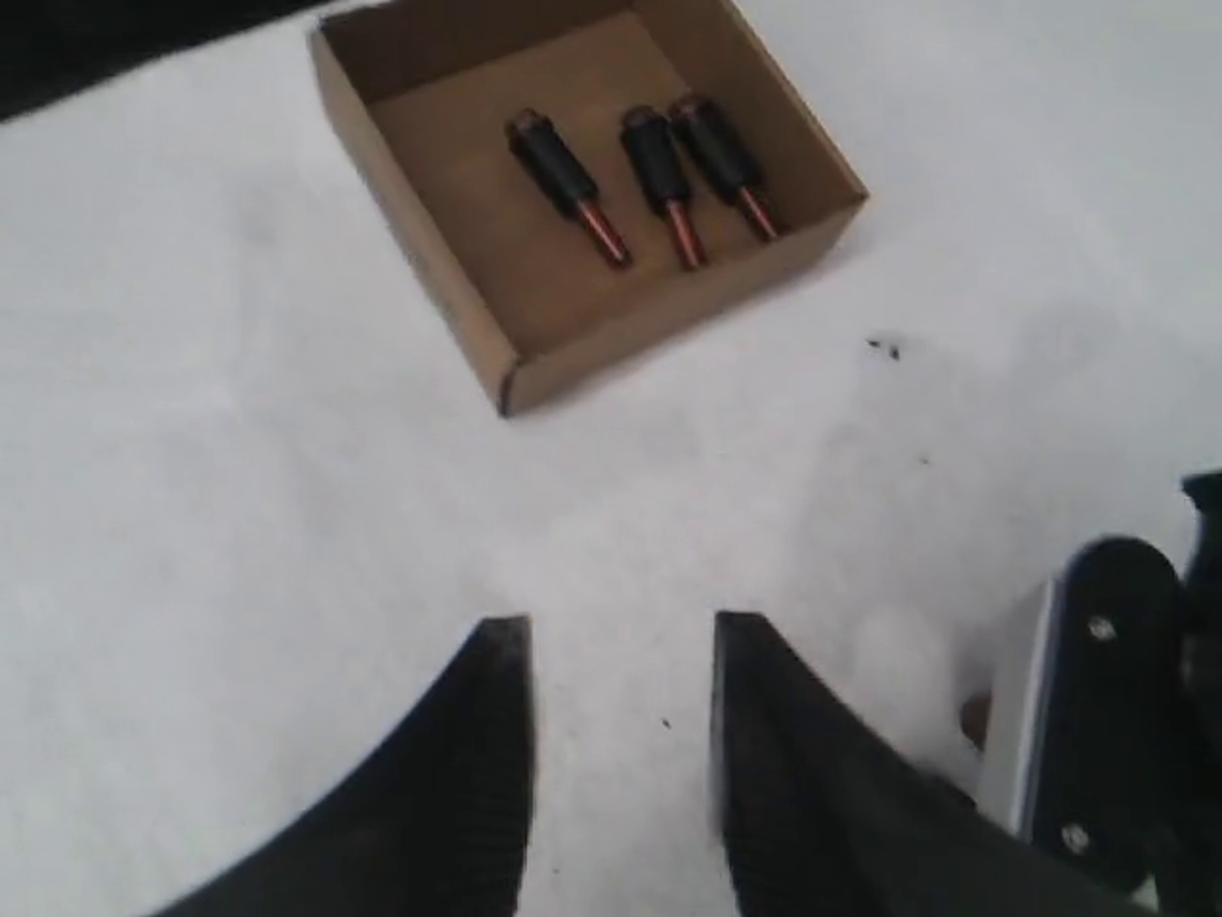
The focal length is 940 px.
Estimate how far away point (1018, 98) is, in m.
0.430
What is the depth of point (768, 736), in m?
0.086
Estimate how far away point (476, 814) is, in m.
0.079
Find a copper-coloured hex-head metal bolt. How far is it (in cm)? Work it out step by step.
Position in the image: (537, 144)
Endpoints: (515, 115), (626, 266)
Span in pixels = √((626 − 515)² + (266 − 115)²) = 187 px
Real span ≈ 7.5 cm
Distance from the camera = focal length × real span / span in pixels = 940 × 7.5 / 187 = 37.7 cm
